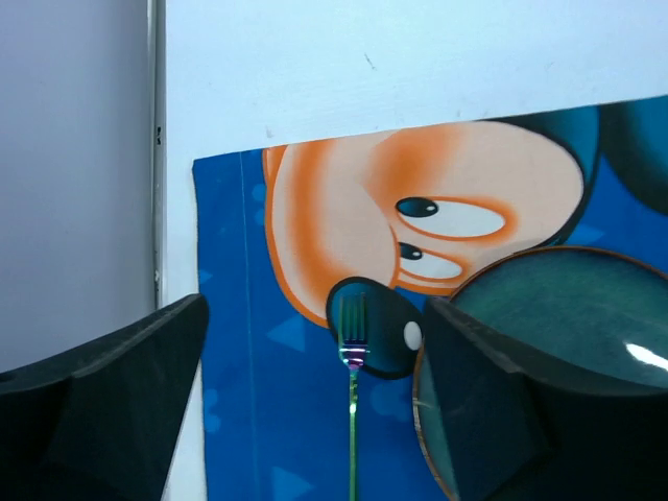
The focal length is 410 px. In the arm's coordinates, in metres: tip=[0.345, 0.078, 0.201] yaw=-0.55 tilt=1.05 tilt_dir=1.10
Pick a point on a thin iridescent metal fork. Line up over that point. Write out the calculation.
Thin iridescent metal fork: pixel (353, 349)
Where the gripper would land: (354, 314)
Gap right in the picture ≈ -0.001 m
Gap up in the picture ≈ -0.027 m
Picture right, in the arm's axes = (cos(yaw), sin(yaw)) = (cos(-0.55), sin(-0.55)) = (0.853, -0.523)
Picture up, in the arm's axes = (-sin(yaw), cos(yaw)) = (0.523, 0.853)
Move = gap right × picture right + gap up × picture up = -0.001 × (0.853, -0.523) + (-0.027) × (0.523, 0.853) = (-0.015, -0.023) m
Goal = tip + move = (0.345, 0.078) + (-0.015, -0.023) = (0.330, 0.055) m
Distance to move = √((-0.015)² + (-0.023)²) = 0.027 m
Lined up before moving (within 0.02 m)? 0.027 ≥ 0.02, so no
